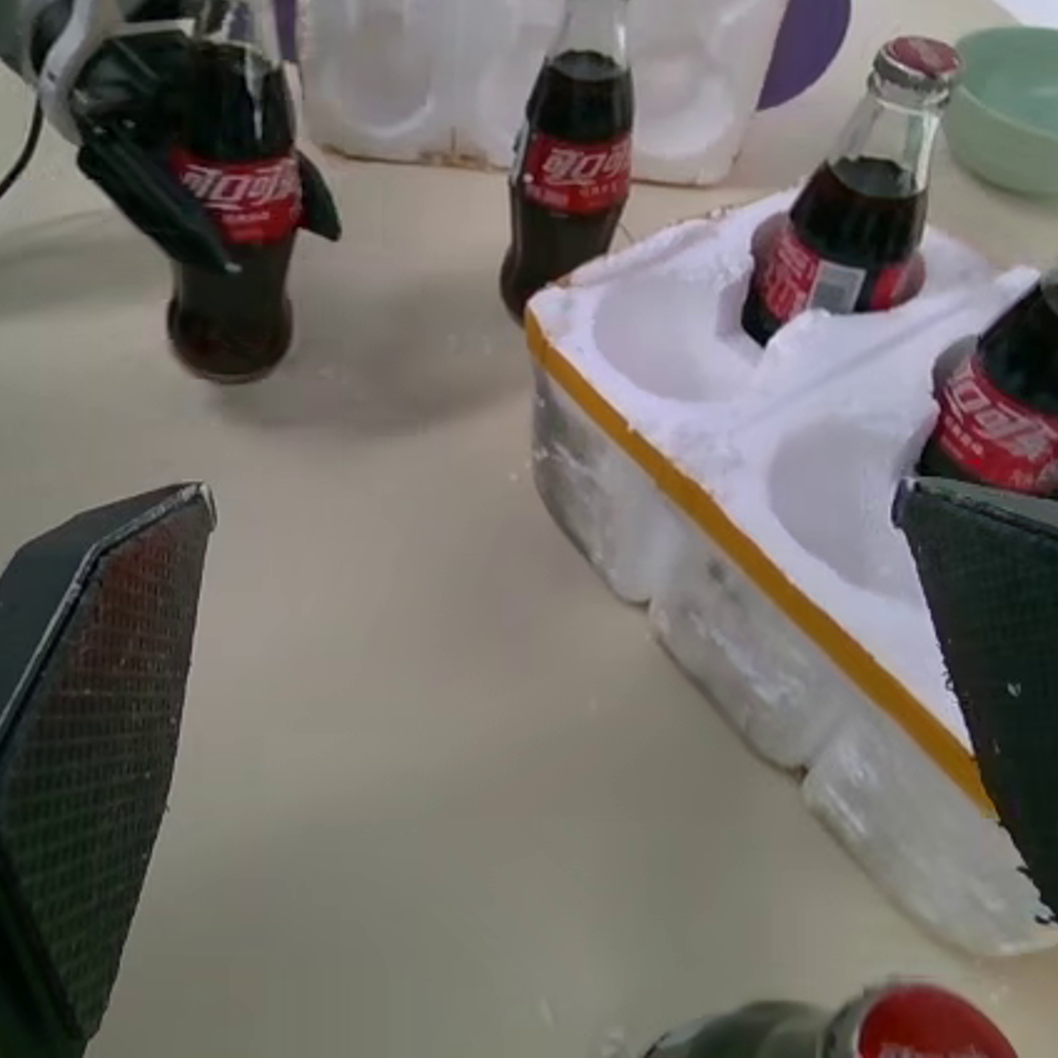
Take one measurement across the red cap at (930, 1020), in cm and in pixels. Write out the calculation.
True size ≈ 1.9 cm
Edge pixels: (859, 1020), (989, 1020)
Size in the image = 989 - 859 = 130 px
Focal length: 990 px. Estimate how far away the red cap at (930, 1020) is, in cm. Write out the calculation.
Depth = focal length × true size / size in the image = 990 × 1.9 / 130 = 14.5 cm
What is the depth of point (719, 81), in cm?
52.8
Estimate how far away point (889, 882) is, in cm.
31.3
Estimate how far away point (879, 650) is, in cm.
27.3
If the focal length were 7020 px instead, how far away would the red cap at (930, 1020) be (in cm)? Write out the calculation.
Depth = focal length × true size / size in the image = 7020 × 1.9 / 130 = 102.6 cm
